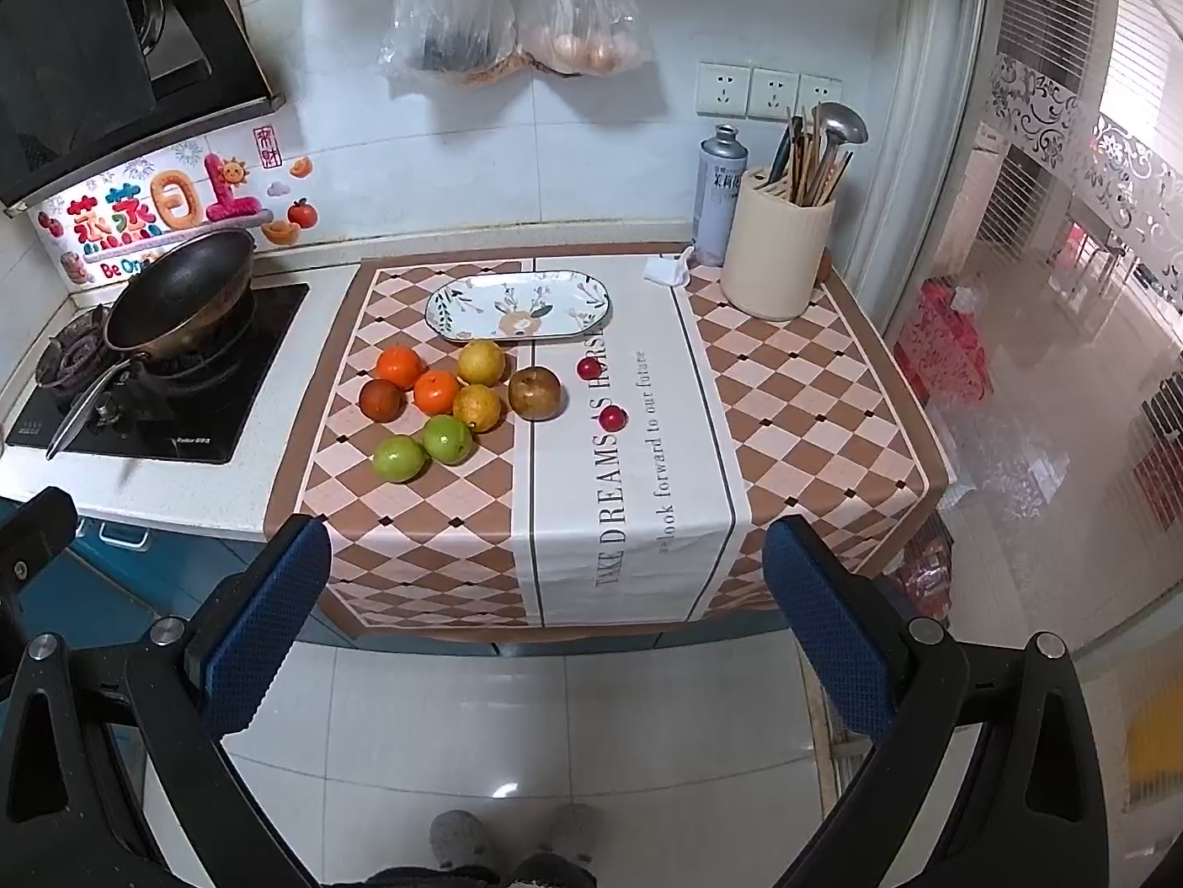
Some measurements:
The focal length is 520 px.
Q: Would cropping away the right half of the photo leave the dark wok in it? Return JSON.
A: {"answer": "yes"}
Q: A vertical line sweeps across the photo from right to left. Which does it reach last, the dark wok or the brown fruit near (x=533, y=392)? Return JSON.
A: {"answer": "the dark wok"}
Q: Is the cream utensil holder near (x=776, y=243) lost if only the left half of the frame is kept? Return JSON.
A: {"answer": "yes"}
